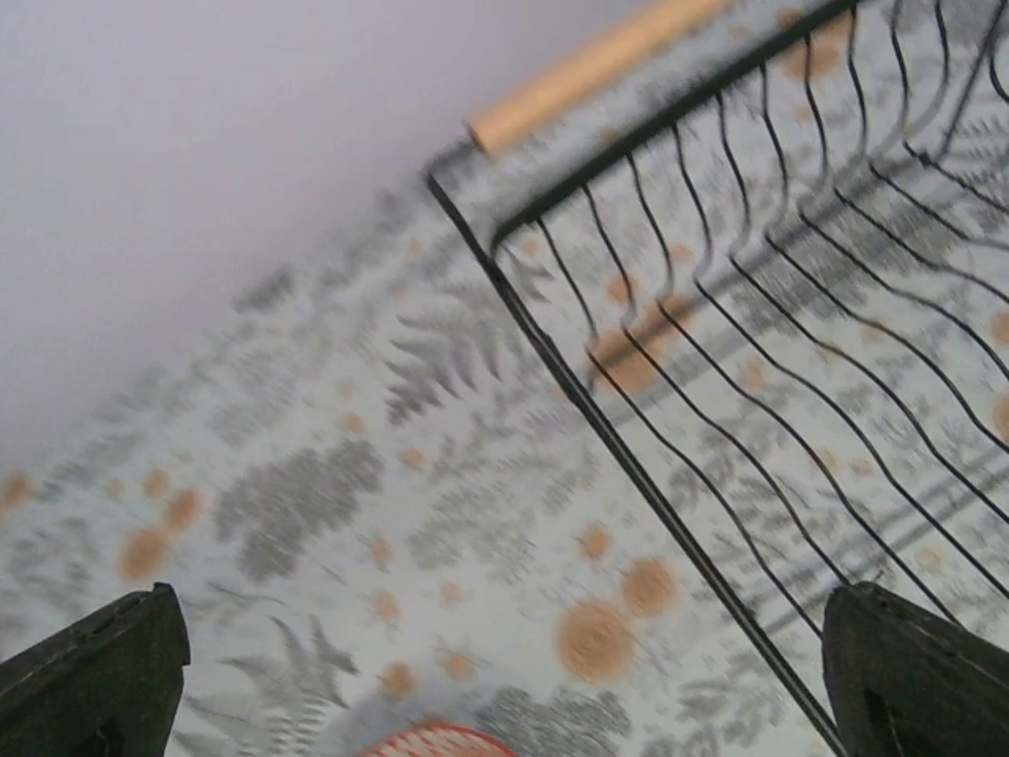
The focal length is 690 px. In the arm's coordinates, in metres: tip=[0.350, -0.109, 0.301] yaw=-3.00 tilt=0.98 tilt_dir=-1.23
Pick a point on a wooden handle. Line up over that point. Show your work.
Wooden handle: at (598, 63)
Spot straight below the gripper: (669, 725)
Offset right in the image: about 0.018 m (measured parallel to the ground, though from here the point appears left of the landing spot)
Offset up in the image: about 0.239 m
Image right, in the arm's axes = (cos(yaw), sin(yaw)) = (cos(-3.00), sin(-3.00)) = (-0.990, -0.141)
Image up, in the arm's axes = (-sin(yaw), cos(yaw)) = (0.141, -0.990)
Move = offset right * image right + offset up * image up = 0.018 * (-0.990, -0.141) + 0.239 * (0.141, -0.990) = (0.016, -0.239) m
Target = tip + move = (0.350, -0.109) + (0.016, -0.239) = (0.366, -0.348) m
Length of the move = sqrt(0.016^2 + (-0.239)^2) = 0.240 m
Lined up to begin with (within 0.02 m)? 0.240 >= 0.02, so no
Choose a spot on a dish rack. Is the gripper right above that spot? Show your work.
Dish rack: at (825, 290)
Spot straight below the gripper: (669, 725)
Offset right in the image: about 0.126 m
Offset up in the image: about 0.238 m
Image right, in the arm's axes = (cos(yaw), sin(yaw)) = (cos(-3.00), sin(-3.00)) = (-0.990, -0.141)
Image up, in the arm's axes = (-sin(yaw), cos(yaw)) = (0.141, -0.990)
Move = offset right * image right + offset up * image up = 0.126 * (-0.990, -0.141) + 0.238 * (0.141, -0.990) = (-0.091, -0.253) m
Target = tip + move = (0.350, -0.109) + (-0.091, -0.253) = (0.259, -0.362) m
Length of the move = sqrt((-0.091)^2 + (-0.253)^2) = 0.269 m
Lined up (within 0.02 m)? 0.269 >= 0.02, so no
